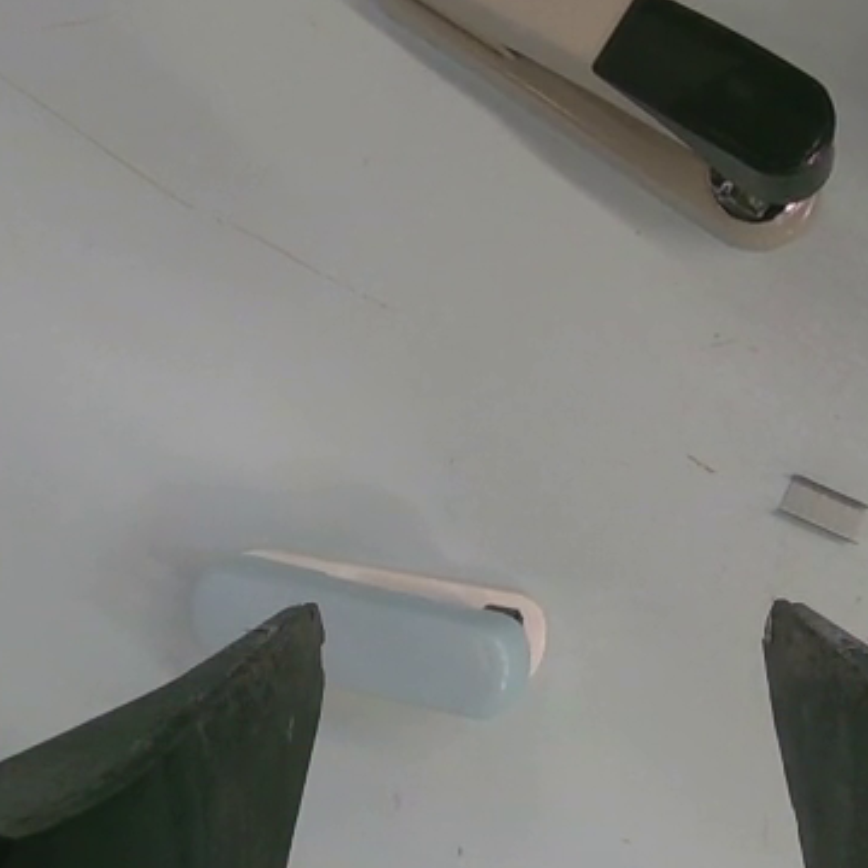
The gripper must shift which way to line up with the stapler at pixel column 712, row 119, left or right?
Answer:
right
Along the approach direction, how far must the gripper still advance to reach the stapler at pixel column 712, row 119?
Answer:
145 millimetres
